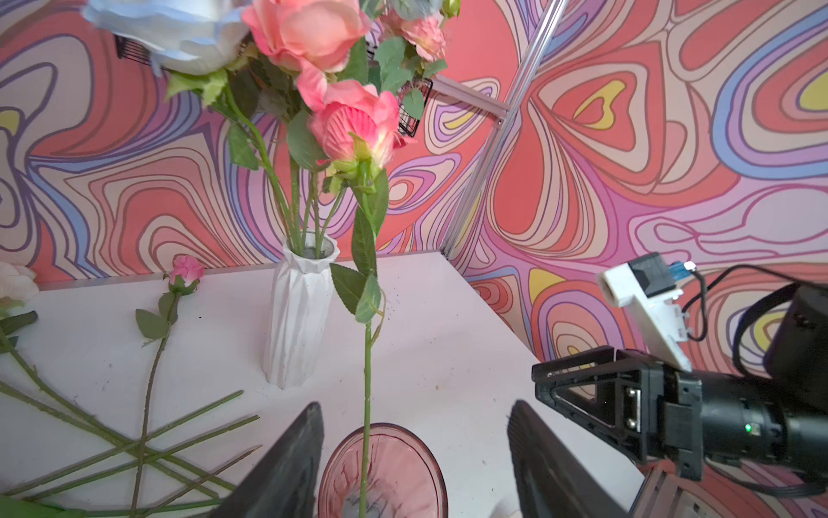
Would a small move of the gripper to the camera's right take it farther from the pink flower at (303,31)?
yes
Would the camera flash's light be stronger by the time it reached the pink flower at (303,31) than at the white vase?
yes
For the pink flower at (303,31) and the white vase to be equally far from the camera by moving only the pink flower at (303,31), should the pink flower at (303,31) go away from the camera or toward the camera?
away from the camera
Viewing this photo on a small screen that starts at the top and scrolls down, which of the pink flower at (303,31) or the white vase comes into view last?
the white vase
